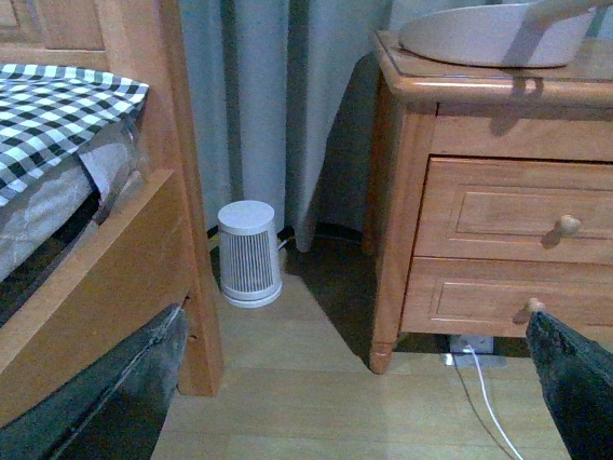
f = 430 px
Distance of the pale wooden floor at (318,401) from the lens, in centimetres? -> 69.6 cm.
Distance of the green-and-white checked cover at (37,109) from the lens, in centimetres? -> 34.6 cm.
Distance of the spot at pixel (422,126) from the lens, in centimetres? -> 48.3 cm.
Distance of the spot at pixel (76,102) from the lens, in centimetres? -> 37.6 cm.
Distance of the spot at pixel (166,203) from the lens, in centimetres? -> 46.7 cm.
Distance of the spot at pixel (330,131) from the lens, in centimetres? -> 87.2 cm.
